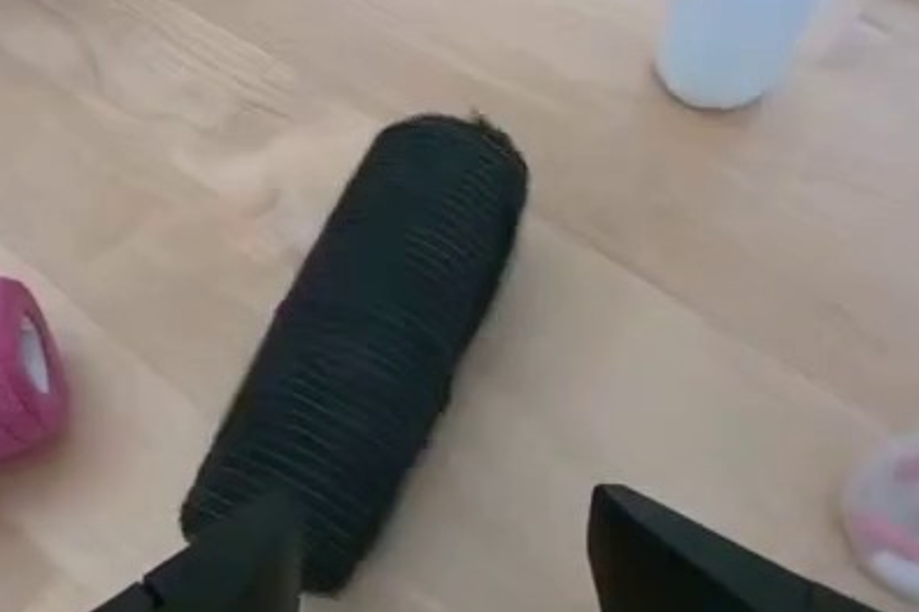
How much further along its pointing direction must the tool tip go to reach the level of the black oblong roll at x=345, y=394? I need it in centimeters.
3.3 centimeters
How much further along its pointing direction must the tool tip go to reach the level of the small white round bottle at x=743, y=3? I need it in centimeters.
10.3 centimeters
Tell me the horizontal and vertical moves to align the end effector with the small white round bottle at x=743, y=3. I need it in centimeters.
right 7.7 centimeters / up 7.9 centimeters
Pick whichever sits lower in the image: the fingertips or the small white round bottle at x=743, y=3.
the fingertips
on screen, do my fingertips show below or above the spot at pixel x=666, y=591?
above
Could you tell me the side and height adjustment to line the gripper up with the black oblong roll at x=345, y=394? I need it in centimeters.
left 1.6 centimeters / up 0.6 centimeters
